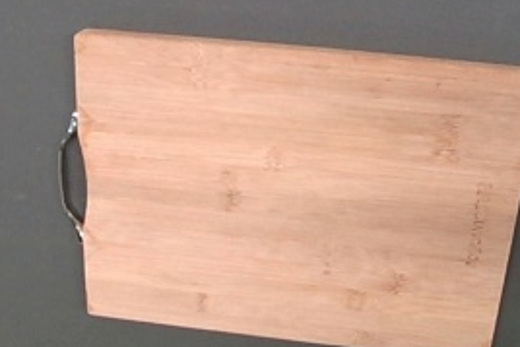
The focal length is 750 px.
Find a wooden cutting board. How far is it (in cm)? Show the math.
Location: (299, 192)
Edges: (84, 174), (517, 216)
Size in the image = √((517 - 84)² + (216 - 174)²) = 435 px
Real size ≈ 32.7 cm
Distance from the camera = focal length × real size / size in the image = 750 × 32.7 / 435 = 56.4 cm
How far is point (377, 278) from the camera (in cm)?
58.1
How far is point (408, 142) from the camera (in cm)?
53.9
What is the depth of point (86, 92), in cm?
55.5
